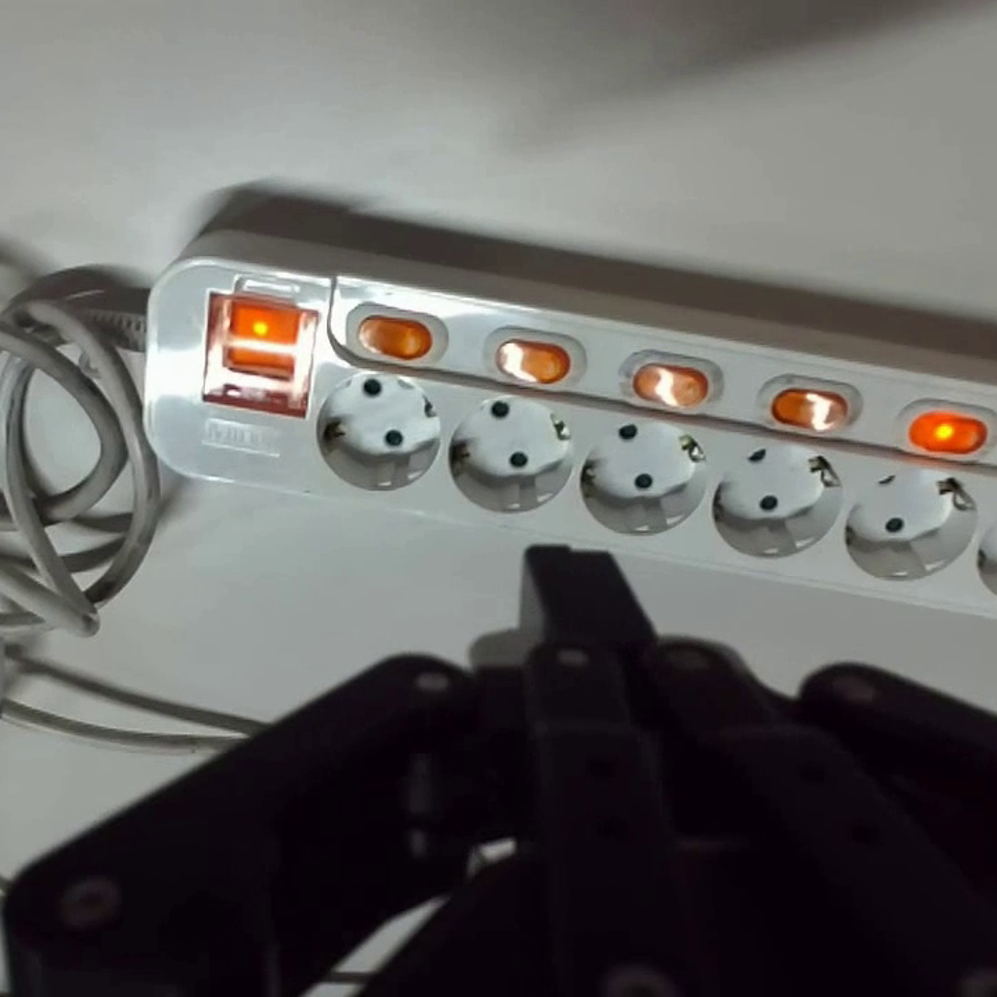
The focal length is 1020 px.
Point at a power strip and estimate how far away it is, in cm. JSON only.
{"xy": [641, 427], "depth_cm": 32.1}
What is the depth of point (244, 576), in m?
0.391
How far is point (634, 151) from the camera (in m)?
0.309
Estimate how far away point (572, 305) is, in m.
0.308
